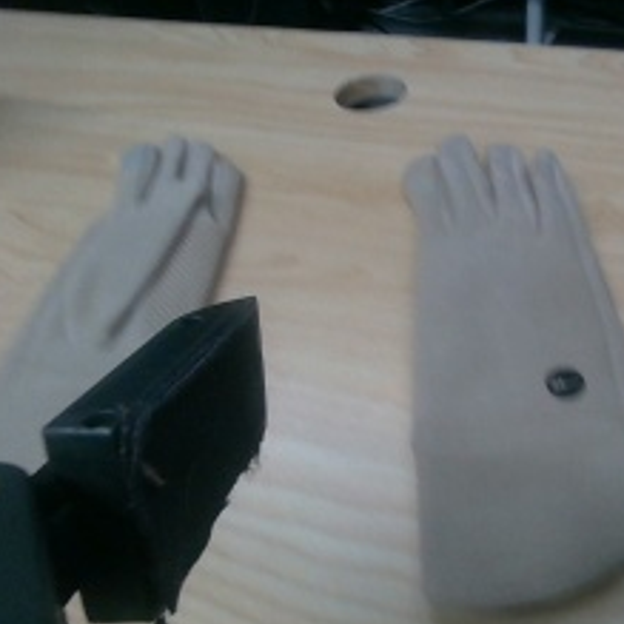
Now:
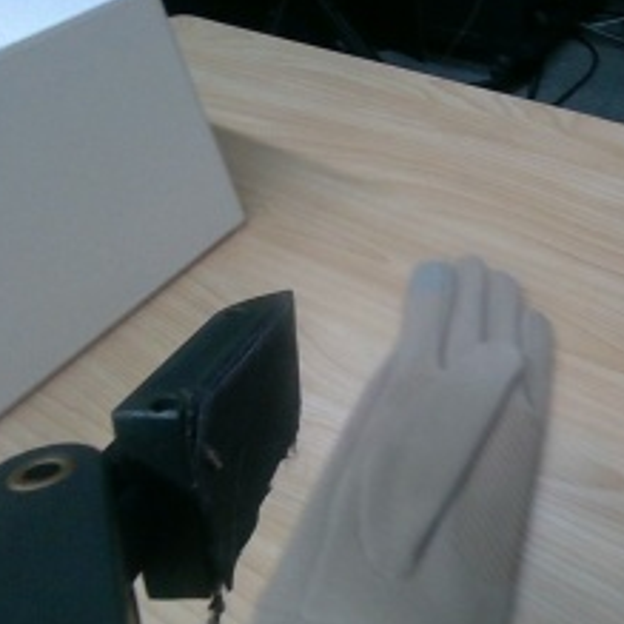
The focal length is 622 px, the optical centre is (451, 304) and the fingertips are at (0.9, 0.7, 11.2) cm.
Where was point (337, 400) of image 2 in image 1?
[54, 259]
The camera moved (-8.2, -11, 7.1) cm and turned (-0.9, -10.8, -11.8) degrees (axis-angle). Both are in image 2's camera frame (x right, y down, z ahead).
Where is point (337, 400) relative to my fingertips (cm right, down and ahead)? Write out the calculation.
In image 1: (54, 259)
Lens distortion: small
Corrected for the turn = (54, 259) rotated by (0.9, 10.8, 11.8) degrees = (218, 192)
Shift in y = 192 - 400 = -208 px
Pixels from centre = 192 - 304 = -112 px
Depth = (focal length × move down - pixels from centre × move ahead) / shift = (622 × (-11) - (-112) × 7.1) / (-208) = (-6842 - (-795.2)) / (-208) = -6046.8 / (-208) = 29.1 cm
Right of the camera = (x - centre x) × depth / focal length = (337 - 451) × 29.1 / 622 = -5.3 cm
Down from the camera = (y - centre y) × depth / focal length = (400 - 304) × 29.1 / 622 = 4.5 cm
From the fingertips = (right, down, depth) - fingertips = (-5.3, 4.5, 29.1) - (0.9, 0.7, 11.2) = (-6.2, 3.8, 17.9) cm
Between the fingers? no
